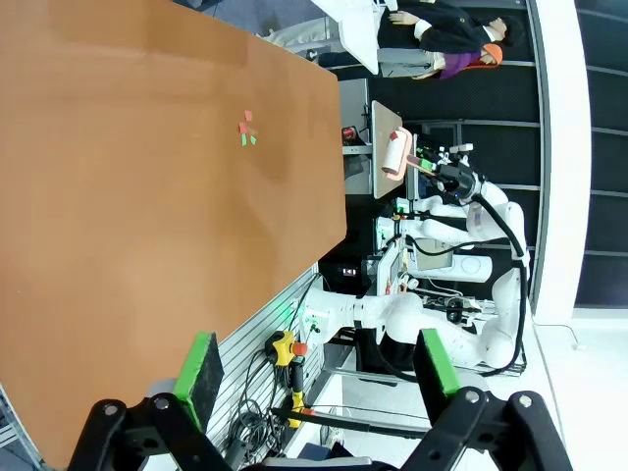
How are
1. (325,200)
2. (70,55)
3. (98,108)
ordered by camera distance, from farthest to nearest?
(325,200) > (98,108) > (70,55)

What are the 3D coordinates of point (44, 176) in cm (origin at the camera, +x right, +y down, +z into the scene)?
(-28.3, -6.8, 29.4)

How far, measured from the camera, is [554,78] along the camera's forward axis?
8.720 ft

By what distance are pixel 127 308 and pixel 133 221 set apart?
0.114m

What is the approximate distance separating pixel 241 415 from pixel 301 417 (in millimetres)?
156

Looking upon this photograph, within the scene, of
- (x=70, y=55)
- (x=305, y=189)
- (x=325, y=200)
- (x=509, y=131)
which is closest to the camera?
(x=70, y=55)

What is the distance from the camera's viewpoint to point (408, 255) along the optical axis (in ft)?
11.211

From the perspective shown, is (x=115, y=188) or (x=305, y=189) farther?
(x=305, y=189)

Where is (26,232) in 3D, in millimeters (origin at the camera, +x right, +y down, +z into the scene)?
(-290, -9, 277)

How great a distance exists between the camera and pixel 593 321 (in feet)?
10.358

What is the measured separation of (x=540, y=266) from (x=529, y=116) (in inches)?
63.16

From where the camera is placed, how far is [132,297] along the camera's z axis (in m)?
0.421

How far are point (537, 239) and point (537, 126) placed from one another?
3.977 ft

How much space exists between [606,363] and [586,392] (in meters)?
0.547

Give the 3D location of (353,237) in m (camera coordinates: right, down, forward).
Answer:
(0.281, -0.020, 2.492)

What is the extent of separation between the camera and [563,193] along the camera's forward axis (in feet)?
9.740

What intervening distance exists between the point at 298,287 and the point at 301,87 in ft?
2.000

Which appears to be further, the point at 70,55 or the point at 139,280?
the point at 139,280

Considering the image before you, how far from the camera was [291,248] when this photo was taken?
2.878 feet

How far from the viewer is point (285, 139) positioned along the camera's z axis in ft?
2.707

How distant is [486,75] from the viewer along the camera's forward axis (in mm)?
3010

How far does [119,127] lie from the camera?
0.386 meters

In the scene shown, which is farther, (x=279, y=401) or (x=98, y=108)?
(x=279, y=401)
